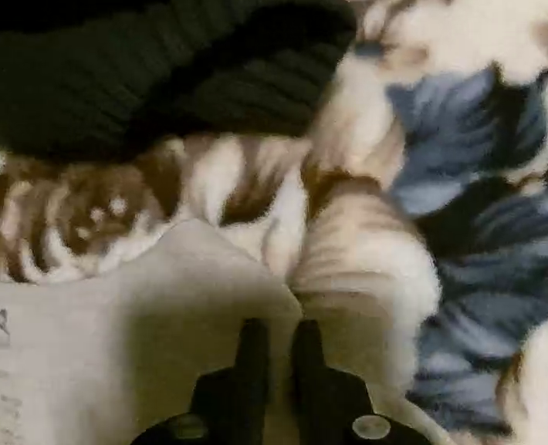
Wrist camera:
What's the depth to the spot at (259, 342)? Approximately 11.9 centimeters.
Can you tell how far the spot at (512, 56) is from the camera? Around 16.2 centimeters.
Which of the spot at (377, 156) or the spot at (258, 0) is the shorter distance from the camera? Looks like the spot at (258, 0).
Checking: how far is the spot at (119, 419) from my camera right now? Roughly 17.4 centimeters from the viewpoint.
